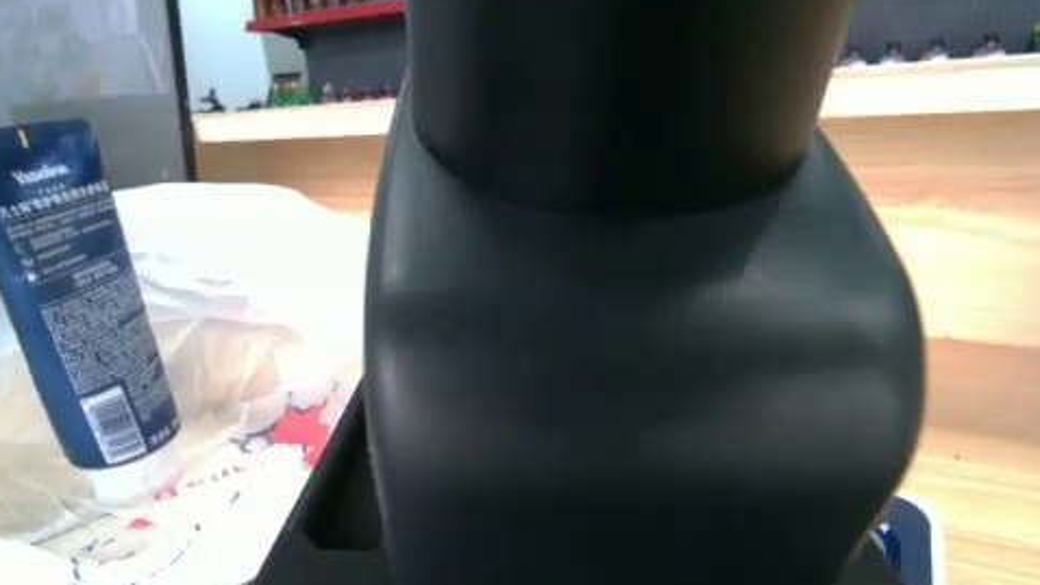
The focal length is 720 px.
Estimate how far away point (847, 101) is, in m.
0.356
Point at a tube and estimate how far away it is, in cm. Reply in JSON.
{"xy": [66, 299], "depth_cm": 33.0}
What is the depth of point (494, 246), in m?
0.049
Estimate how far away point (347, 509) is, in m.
0.090
